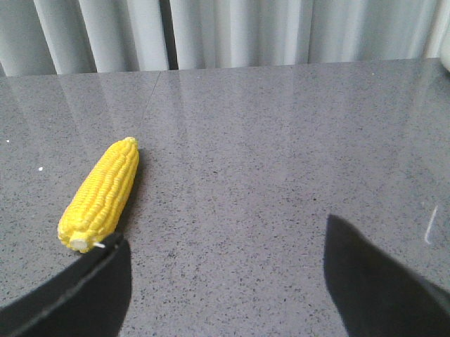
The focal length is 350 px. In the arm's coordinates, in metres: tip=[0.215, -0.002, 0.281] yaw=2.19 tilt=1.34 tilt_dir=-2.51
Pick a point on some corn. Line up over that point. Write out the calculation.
Corn: at (89, 219)
Where the gripper would land: below the image
Offset right in the image ≈ -0.135 m
Offset up in the image ≈ 0.152 m
Image right, in the arm's axes = (cos(yaw), sin(yaw)) = (cos(2.19), sin(2.19)) = (-0.580, 0.814)
Image up, in the arm's axes = (-sin(yaw), cos(yaw)) = (-0.814, -0.580)
Move = offset right * image right + offset up * image up = -0.135 * (-0.580, 0.814) + 0.152 * (-0.814, -0.580) = (-0.045, -0.198) m
Goal = tip + move = (0.215, -0.002) + (-0.045, -0.198) = (0.170, -0.200) m
Distance to move = sqrt((-0.045)^2 + (-0.198)^2) = 0.203 m
Lined up to begin with (within 0.02 m)? 0.203 >= 0.02, so no
